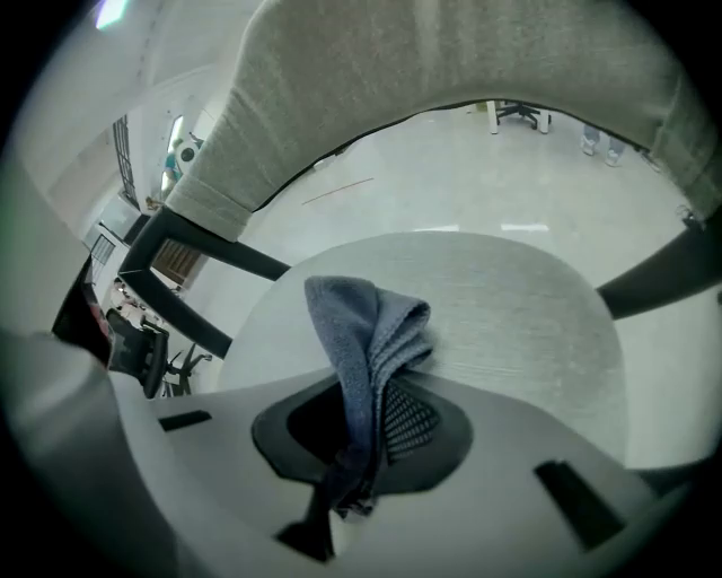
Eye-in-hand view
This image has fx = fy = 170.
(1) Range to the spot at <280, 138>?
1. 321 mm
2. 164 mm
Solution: 2. 164 mm
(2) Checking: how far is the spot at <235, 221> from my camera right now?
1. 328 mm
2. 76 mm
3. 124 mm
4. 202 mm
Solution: 4. 202 mm
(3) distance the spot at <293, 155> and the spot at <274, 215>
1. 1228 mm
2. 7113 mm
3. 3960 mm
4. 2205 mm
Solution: 4. 2205 mm
